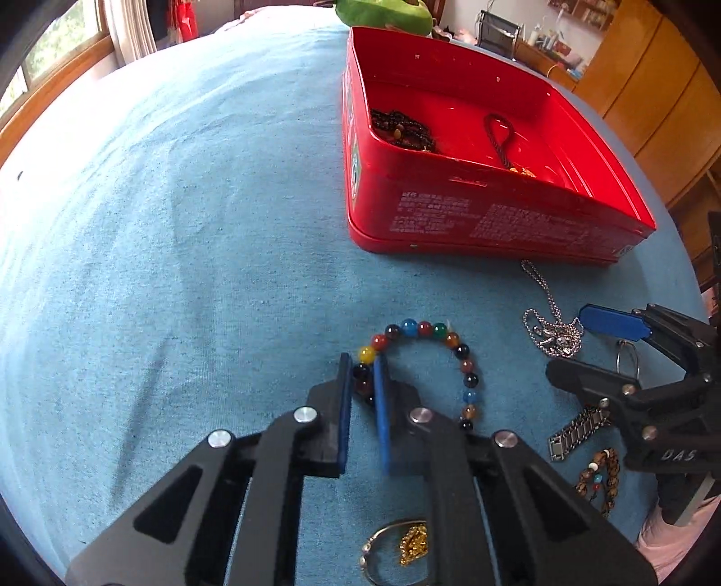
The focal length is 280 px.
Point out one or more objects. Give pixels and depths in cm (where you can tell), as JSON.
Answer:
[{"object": "blue cloth", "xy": [180, 226], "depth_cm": 13.7}, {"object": "dark chair", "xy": [499, 29]}]

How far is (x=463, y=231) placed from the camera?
0.429ft

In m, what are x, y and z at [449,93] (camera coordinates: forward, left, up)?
(0.240, -0.099, 0.231)

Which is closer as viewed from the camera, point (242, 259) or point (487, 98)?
point (242, 259)

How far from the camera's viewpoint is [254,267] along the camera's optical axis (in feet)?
0.440

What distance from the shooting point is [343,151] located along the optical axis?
0.175 meters

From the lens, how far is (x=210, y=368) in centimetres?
11.2

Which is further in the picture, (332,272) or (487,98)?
(487,98)

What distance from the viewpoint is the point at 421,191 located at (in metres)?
0.105

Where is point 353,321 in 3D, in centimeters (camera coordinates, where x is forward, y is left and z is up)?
(13.1, 0.4, -1.1)

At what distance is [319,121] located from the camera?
18.8cm

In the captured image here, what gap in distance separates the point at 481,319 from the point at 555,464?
0.351ft

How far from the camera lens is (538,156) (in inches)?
8.90

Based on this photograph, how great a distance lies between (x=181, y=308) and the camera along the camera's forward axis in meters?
0.120

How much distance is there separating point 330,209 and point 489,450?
14.1cm

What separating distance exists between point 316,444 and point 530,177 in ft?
0.421

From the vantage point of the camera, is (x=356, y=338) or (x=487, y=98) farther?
(x=487, y=98)
